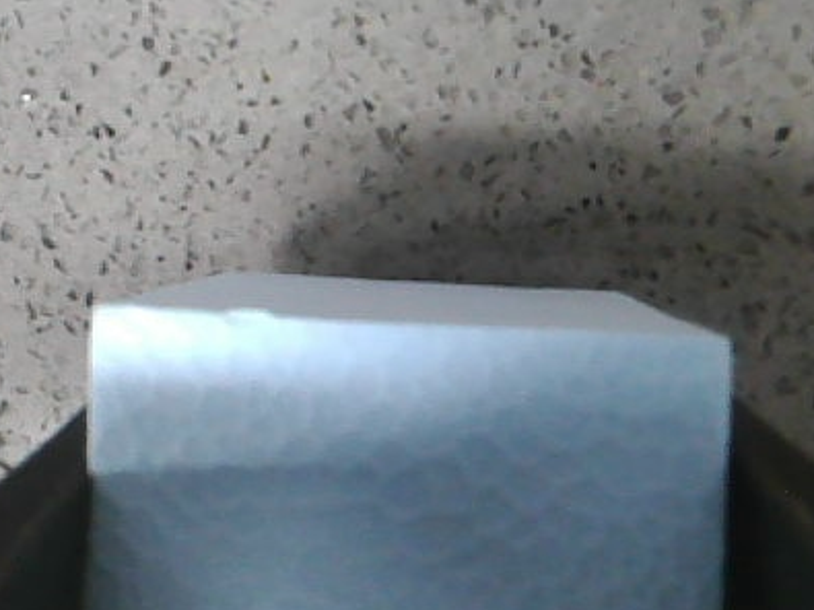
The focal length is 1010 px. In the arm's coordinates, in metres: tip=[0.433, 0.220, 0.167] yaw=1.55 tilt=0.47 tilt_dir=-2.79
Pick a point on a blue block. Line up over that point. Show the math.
Blue block: at (367, 483)
Where the gripper would land: (425, 448)
Offset right in the image ≈ -0.002 m
Offset up in the image ≈ 0.001 m
Image right, in the arm's axes = (cos(yaw), sin(yaw)) = (cos(1.55), sin(1.55)) = (0.021, 1.000)
Image up, in the arm's axes = (-sin(yaw), cos(yaw)) = (-1.000, 0.021)
Move = offset right × image right + offset up × image up = -0.002 × (0.021, 1.000) + 0.001 × (-1.000, 0.021) = (-0.001, -0.002) m
Goal = tip + move = (0.433, 0.220) + (-0.001, -0.002) = (0.432, 0.218) m
Distance to move = √((-0.001)² + (-0.002)²) = 0.002 m
Lined up before the move (within 0.02 m)? 0.002 < 0.02, so yes
